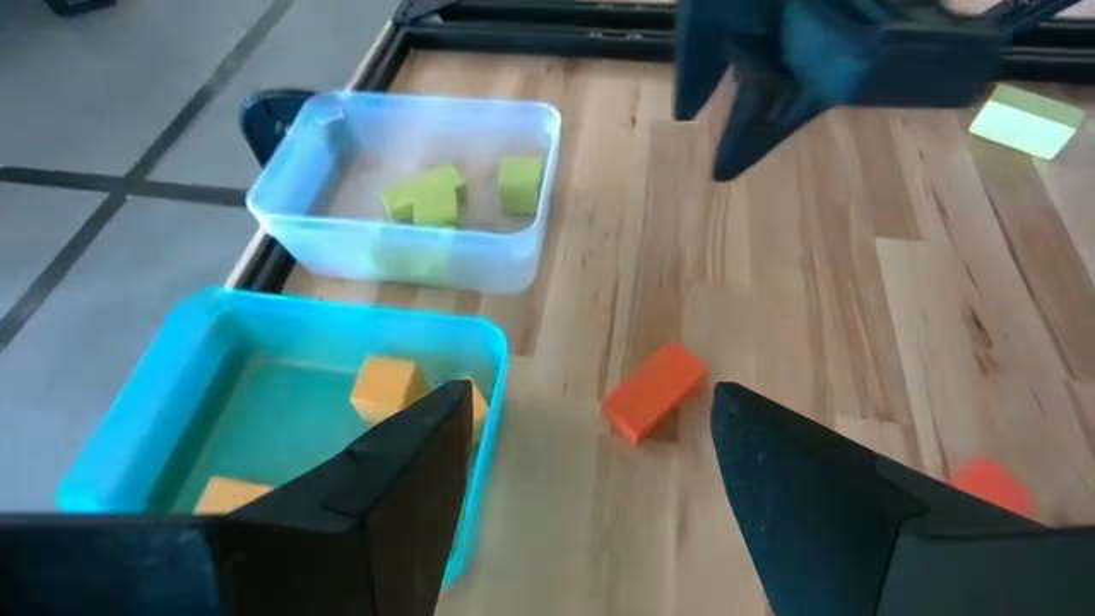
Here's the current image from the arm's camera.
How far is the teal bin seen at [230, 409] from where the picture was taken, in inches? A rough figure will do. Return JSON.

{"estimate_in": 13}

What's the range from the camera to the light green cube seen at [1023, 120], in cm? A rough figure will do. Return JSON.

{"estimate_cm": 42}

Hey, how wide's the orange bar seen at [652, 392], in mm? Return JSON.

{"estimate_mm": 31}

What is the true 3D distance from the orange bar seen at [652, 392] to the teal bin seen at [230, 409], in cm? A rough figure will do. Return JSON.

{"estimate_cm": 25}

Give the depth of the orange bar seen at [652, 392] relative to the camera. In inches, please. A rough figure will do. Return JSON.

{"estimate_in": 12}

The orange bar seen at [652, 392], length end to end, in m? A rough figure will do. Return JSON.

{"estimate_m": 0.06}

